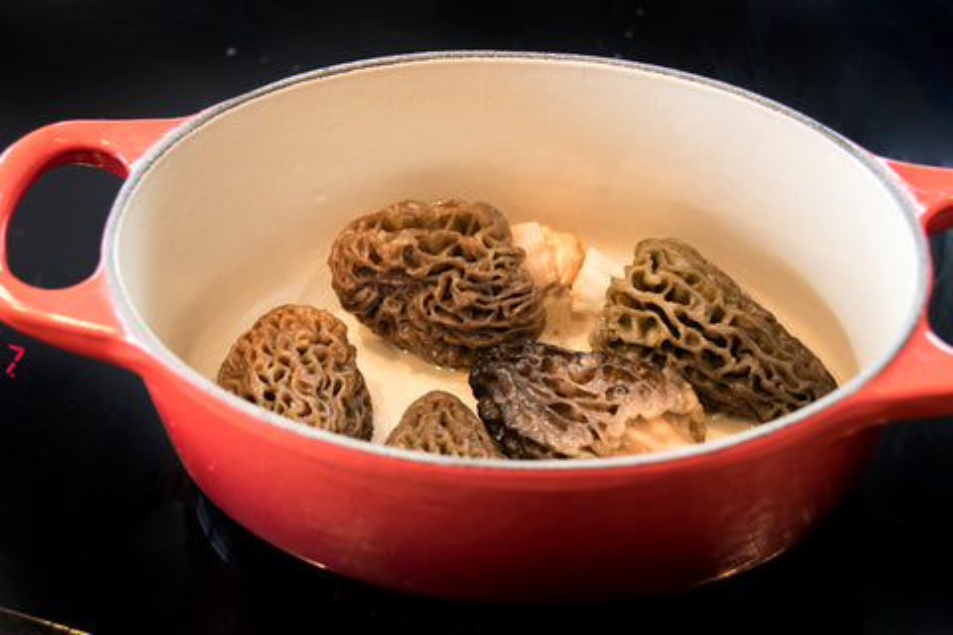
Q1. how far away is the surface at (666, 467) from the morel mushroom near (707, 334)
Use millimeters.
A1. Roughly 101 mm.

Q2. What's the range from the camera to the morel mushroom near (707, 334) in millimeters?
A2. Approximately 473 mm.

Q3. What is the depth value of the surface at (316, 471) in millimeters?
A3. That's 393 mm.

Q4. Depth reading at the surface at (501, 286) in millimeters?
A4. About 491 mm.

Q5. I want to know how far the surface at (683, 514) is from the camera. Use millimeters.
A5. 397 mm.

Q6. I want to know how far the surface at (501, 286) is from the surface at (683, 514). Use millimeters.
A6. Estimated: 118 mm.

Q7. So how far away from us is the surface at (666, 467) in this picture in millimeters?
A7. About 378 mm from the camera.

